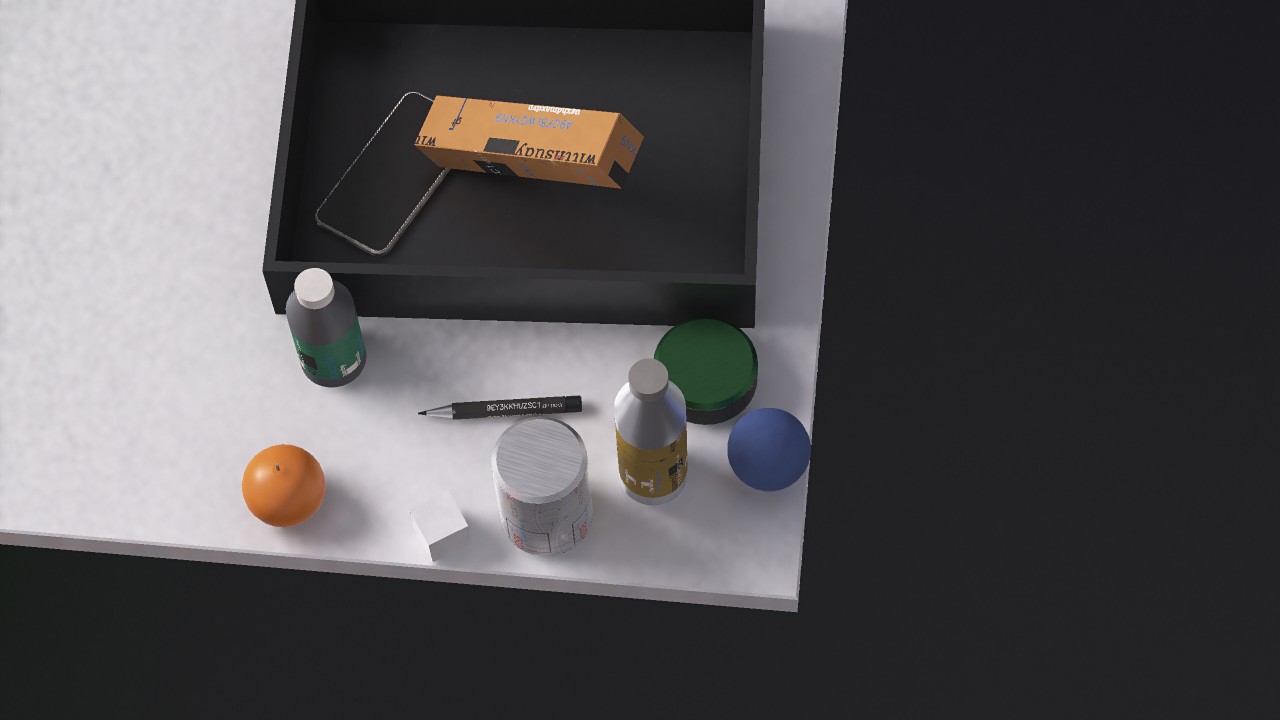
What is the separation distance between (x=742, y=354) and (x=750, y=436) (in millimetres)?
91

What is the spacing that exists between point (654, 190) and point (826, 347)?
2.782 feet

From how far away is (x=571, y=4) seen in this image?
2.402m

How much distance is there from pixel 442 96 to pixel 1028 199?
3.615ft

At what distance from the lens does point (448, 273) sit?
2.244 m

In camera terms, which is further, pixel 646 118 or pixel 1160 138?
pixel 1160 138

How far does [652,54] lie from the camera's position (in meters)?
2.420

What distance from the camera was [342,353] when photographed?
2239 mm

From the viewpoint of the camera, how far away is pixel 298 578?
3.058 meters

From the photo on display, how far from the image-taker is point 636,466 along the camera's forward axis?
216.8cm

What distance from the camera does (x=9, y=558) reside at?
3079 millimetres

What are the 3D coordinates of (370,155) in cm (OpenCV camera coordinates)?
(-23.0, -17.5, 237.1)

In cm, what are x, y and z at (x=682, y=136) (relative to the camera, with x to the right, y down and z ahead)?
(3.6, -19.2, 238.1)

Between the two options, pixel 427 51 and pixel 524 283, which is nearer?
pixel 524 283

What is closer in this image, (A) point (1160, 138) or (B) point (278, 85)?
(B) point (278, 85)

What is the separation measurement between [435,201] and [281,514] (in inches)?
12.90

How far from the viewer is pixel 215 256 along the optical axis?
2343mm
